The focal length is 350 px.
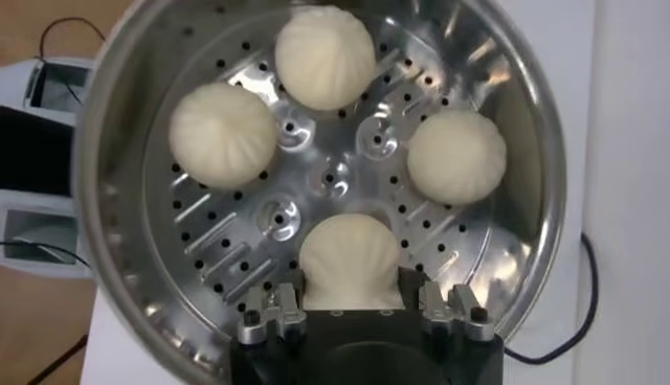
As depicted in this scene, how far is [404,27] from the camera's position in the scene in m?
0.276

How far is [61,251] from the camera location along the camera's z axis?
84.7cm

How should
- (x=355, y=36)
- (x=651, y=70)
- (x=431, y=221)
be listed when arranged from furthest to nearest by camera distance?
(x=651, y=70) → (x=431, y=221) → (x=355, y=36)

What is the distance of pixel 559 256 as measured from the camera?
0.450 m

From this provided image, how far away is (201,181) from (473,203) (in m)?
0.206

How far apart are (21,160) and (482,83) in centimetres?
85.0

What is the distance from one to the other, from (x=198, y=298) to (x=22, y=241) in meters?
0.889

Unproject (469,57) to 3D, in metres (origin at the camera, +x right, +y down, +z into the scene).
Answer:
(0.099, -0.107, 0.258)

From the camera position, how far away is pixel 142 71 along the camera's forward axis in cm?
22.1

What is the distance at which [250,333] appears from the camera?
0.141 m

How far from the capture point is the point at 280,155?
271 mm

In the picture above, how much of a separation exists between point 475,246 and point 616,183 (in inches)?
13.06

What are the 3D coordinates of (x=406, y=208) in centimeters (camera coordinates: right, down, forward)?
(5.4, 0.8, 27.1)

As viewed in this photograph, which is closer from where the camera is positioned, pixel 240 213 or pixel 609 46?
pixel 240 213

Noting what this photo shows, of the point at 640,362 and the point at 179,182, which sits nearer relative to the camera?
the point at 179,182

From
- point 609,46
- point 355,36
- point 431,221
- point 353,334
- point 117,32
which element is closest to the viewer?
point 353,334

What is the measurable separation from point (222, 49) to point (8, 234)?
0.930m

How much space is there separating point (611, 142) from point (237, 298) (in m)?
0.508

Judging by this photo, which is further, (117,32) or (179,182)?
(179,182)

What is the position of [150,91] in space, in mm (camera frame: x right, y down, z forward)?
(-132, -75, 240)

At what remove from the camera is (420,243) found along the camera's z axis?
27.0 cm

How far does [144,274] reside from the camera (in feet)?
0.747

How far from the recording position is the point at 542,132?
230 mm
